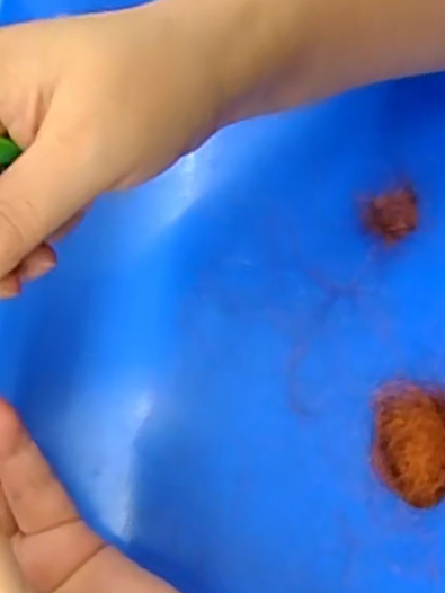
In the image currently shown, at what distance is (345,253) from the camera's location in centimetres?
32.1

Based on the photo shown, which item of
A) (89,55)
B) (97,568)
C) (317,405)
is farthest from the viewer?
(317,405)

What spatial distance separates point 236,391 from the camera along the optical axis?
303 mm

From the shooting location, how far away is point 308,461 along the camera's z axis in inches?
11.62

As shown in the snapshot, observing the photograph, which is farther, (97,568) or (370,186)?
(370,186)

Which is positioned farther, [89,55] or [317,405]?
[317,405]

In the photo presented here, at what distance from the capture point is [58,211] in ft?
0.609

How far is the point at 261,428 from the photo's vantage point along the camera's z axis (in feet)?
0.982

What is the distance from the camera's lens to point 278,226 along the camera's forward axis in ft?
1.061

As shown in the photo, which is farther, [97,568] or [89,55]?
[97,568]

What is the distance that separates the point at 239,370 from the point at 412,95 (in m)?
0.145

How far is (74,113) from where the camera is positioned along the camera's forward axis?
18.2cm

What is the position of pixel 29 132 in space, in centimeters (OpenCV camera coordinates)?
(-5.0, -4.3, 18.9)

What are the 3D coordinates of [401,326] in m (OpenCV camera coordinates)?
(0.074, 0.012, 0.308)

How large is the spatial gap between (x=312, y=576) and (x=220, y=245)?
0.139 metres

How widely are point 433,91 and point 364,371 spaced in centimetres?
12.9

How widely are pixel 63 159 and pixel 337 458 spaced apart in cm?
17.4

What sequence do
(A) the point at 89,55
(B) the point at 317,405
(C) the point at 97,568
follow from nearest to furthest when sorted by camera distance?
(A) the point at 89,55 → (C) the point at 97,568 → (B) the point at 317,405

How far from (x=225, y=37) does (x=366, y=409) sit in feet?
0.531

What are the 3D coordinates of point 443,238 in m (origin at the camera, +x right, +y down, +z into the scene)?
(0.095, -0.025, 0.321)

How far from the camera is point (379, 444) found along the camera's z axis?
11.31 inches

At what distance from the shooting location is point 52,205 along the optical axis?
184 millimetres

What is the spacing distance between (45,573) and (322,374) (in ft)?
0.450
